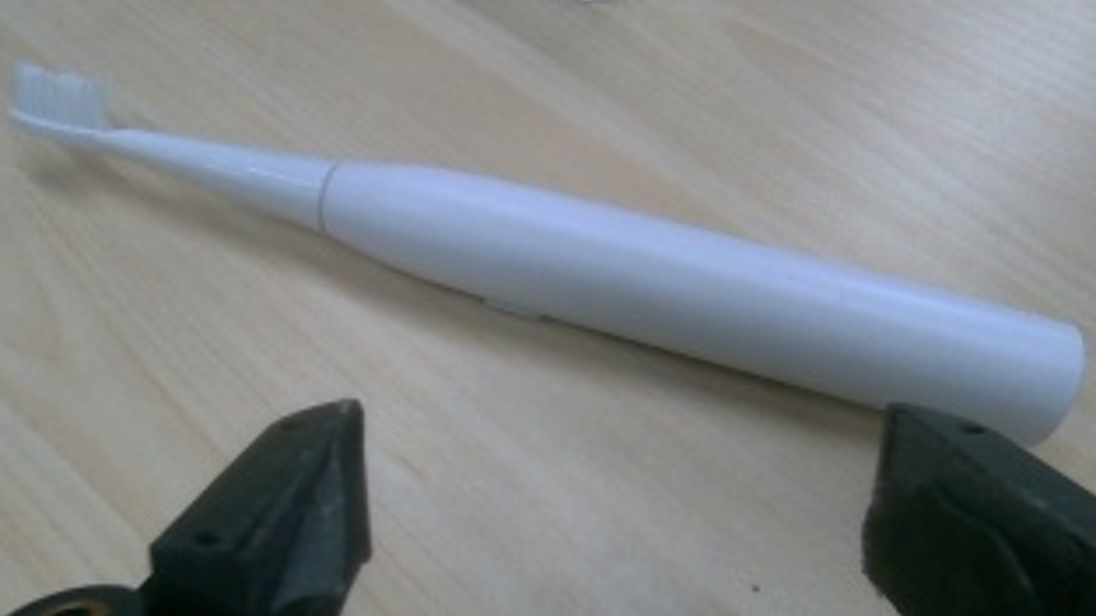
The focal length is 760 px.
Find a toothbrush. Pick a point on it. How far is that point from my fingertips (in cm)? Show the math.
Where the fingertips would meet: at (608, 439), depth ~ 11.2 cm
Toothbrush: at (632, 281), depth ~ 14.8 cm
Forward = object depth - fingertip depth = 14.8 - 11.2 = 3.6 cm
Right of the fingertips ~ 0.7 cm
Down from the fingertips ~ -2.8 cm
Straight-line distance = sqrt(forward**2 + right**2 + down**2) = sqrt(3.6**2 + 0.7**2 + (-2.8)**2) = 4.6 cm
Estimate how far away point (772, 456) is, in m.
0.151
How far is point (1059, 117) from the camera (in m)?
0.209
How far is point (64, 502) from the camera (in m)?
0.140
